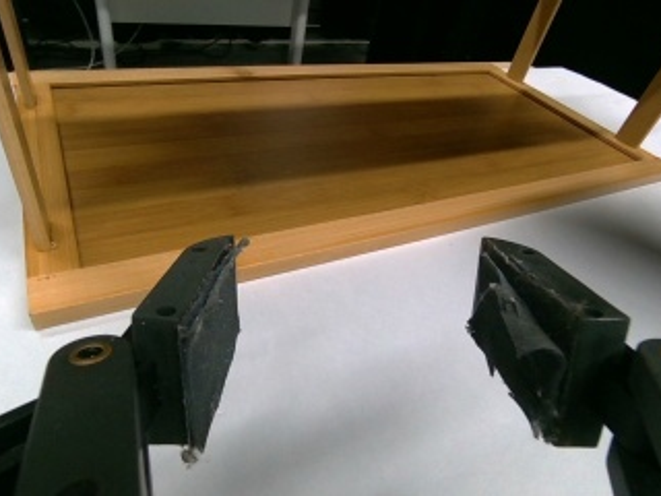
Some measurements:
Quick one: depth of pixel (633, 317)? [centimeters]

Approx. 24.0 centimeters.

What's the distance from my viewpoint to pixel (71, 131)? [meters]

Approx. 0.266 meters.

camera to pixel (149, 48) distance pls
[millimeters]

Approx. 2000 millimeters.

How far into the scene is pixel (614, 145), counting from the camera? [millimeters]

Approx. 396 millimeters.

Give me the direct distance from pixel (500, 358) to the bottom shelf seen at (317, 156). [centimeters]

Approx. 22.8 centimeters.

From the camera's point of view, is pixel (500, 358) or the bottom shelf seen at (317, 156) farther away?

The bottom shelf seen at (317, 156).

